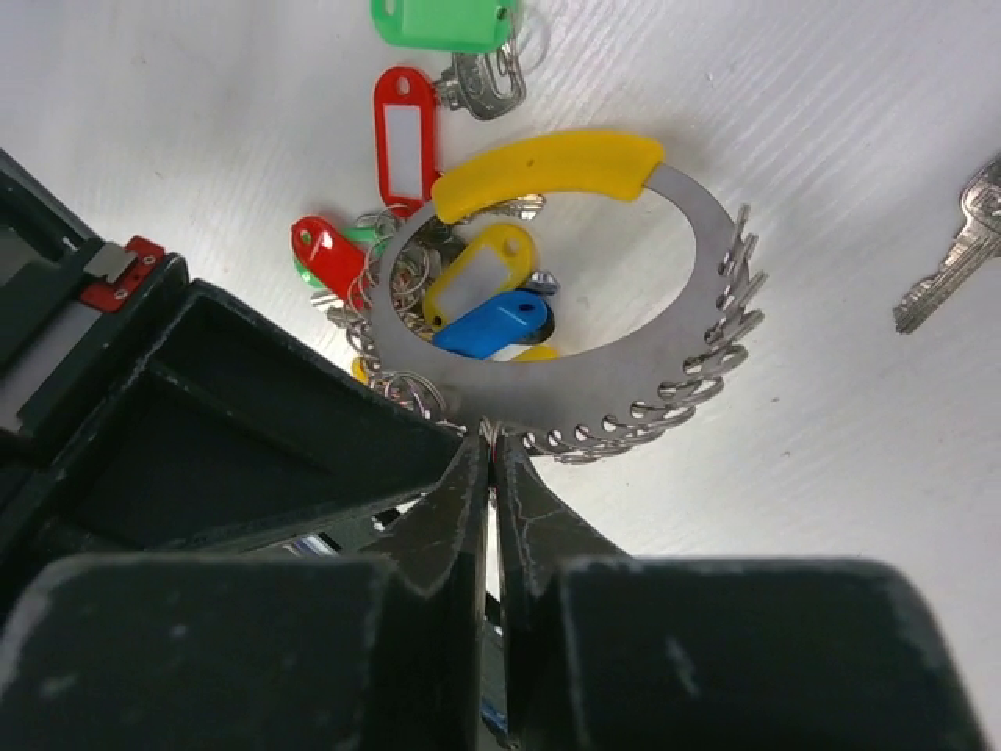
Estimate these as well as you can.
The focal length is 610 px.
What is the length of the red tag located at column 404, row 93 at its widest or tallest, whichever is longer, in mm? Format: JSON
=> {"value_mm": 46}
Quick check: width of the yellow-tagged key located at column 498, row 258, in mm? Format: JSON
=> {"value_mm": 17}
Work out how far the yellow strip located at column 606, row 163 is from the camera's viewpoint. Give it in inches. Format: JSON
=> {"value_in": 6.8}
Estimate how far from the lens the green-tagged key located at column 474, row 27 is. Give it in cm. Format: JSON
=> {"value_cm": 17.7}
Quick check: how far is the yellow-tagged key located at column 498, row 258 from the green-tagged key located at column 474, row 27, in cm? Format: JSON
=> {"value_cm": 6.8}
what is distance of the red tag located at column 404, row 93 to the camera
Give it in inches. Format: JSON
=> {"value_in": 7.7}
